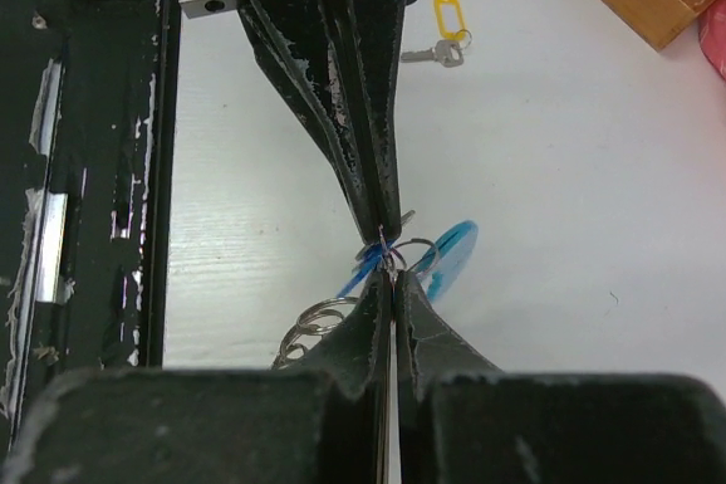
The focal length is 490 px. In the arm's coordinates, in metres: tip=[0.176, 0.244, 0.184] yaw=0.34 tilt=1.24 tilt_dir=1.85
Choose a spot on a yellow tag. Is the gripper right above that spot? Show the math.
Yellow tag: pixel (445, 0)
Spot straight below the gripper: (347, 343)
Gap right in the image ≈ 0.071 m
Gap up in the image ≈ 0.284 m
Image right, in the arm's axes = (cos(yaw), sin(yaw)) = (cos(0.34), sin(0.34)) = (0.943, 0.333)
Image up, in the arm's axes = (-sin(yaw), cos(yaw)) = (-0.333, 0.943)
Move = gap right × image right + gap up × image up = 0.071 × (0.943, 0.333) + 0.284 × (-0.333, 0.943) = (-0.028, 0.291) m
New position = tip + move = (0.176, 0.244) + (-0.028, 0.291) = (0.148, 0.535) m
Distance to move = √((-0.028)² + 0.291²) = 0.292 m
Lined up (within 0.02 m)? 0.292 ≥ 0.02, so no
